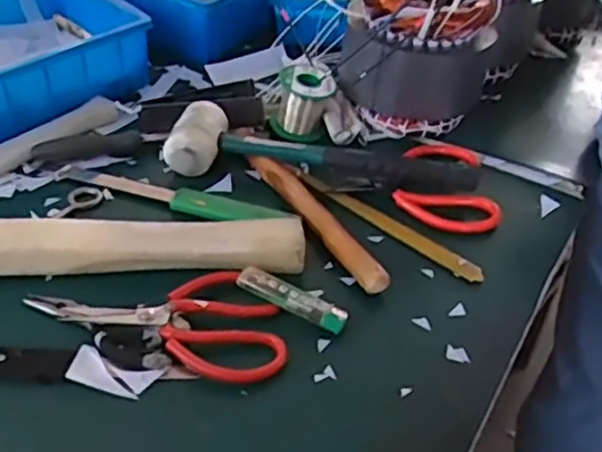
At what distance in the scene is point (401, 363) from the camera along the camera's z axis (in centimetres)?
48.7

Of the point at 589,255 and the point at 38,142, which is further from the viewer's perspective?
the point at 589,255

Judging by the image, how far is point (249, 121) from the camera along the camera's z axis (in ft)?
2.248

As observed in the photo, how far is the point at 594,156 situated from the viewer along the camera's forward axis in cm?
68.5

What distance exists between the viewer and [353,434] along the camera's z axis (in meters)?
0.440

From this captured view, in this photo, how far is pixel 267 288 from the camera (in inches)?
19.93

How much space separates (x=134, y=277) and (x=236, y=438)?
0.160 meters

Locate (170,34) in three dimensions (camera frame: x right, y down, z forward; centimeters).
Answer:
(-15.0, -22.1, 78.1)

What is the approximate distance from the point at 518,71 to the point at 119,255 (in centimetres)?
52.6

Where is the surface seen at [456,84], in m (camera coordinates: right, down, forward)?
(0.154, -0.141, 0.688)

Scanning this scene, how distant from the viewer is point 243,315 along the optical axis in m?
0.498

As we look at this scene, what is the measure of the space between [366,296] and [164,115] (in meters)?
0.287

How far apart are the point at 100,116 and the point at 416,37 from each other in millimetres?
316

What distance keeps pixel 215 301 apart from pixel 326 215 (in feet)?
0.434

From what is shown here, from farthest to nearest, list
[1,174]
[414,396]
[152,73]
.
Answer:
1. [152,73]
2. [1,174]
3. [414,396]

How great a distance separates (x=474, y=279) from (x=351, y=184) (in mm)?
152

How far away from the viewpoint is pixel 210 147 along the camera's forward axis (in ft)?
2.023

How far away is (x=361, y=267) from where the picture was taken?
53.5cm

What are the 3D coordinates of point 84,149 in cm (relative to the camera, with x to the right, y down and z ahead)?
(-21.2, -7.4, 65.6)

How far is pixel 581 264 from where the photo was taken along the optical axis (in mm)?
737

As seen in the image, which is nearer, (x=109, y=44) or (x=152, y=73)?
(x=109, y=44)

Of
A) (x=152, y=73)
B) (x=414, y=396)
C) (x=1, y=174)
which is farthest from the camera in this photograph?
(x=152, y=73)
